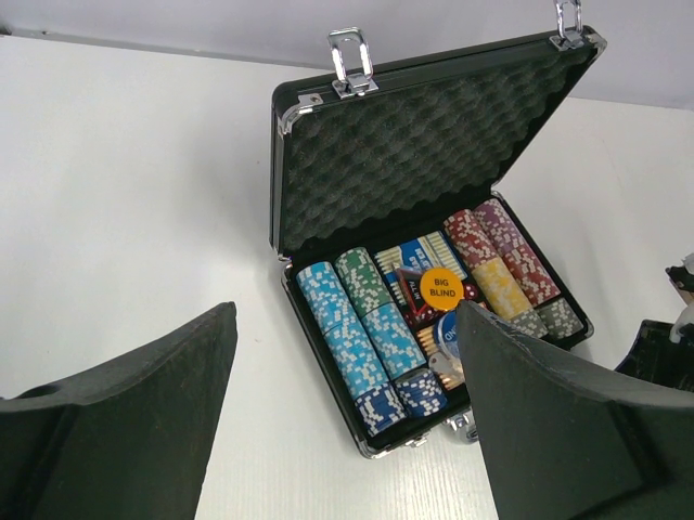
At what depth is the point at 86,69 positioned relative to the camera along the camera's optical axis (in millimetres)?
548

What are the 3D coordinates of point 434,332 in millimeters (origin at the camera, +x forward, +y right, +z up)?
(439, 87, -71)

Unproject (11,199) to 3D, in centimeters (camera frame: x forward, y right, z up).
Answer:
(45.1, -36.5, 6.8)

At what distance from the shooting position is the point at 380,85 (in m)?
0.277

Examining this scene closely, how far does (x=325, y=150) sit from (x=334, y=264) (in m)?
0.152

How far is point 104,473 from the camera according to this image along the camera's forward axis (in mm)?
70

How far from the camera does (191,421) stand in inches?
4.21

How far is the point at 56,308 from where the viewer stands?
411mm

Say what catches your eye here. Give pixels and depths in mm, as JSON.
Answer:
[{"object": "case", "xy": [345, 325], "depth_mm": 407}]

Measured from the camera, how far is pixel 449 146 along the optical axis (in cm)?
41.4

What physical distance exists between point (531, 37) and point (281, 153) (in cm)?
22.3

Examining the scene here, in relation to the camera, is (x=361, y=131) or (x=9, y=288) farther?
(x=9, y=288)

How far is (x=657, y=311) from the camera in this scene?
0.542 meters

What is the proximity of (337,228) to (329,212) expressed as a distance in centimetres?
3.8

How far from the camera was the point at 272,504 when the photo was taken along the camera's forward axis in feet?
1.220

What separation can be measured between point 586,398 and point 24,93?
666mm

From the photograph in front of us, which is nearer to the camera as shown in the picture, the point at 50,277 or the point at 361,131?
the point at 361,131

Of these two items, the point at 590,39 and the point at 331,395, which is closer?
the point at 590,39
